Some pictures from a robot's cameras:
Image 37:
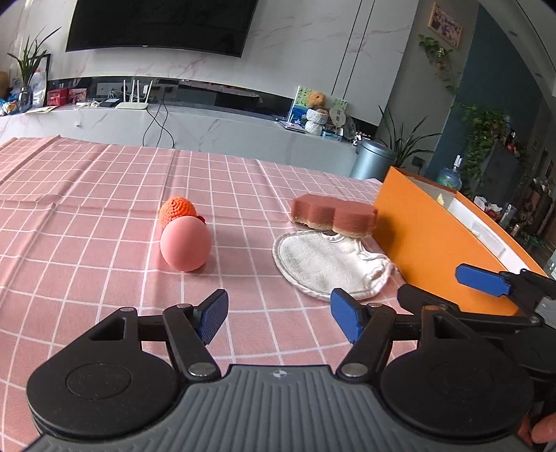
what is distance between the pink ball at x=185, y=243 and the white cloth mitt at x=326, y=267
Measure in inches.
6.4 inches
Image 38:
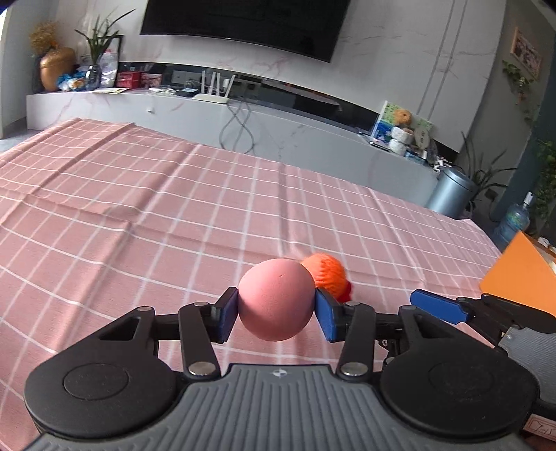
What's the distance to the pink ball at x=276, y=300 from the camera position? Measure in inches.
4.9 inches
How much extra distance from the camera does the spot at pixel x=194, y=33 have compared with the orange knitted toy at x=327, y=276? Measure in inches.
36.5 inches
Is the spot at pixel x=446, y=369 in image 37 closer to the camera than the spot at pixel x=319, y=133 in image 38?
yes
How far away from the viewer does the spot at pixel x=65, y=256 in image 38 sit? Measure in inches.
7.1 inches
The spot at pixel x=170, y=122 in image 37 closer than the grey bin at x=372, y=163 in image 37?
yes
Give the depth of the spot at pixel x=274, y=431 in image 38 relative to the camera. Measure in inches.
1.7 inches
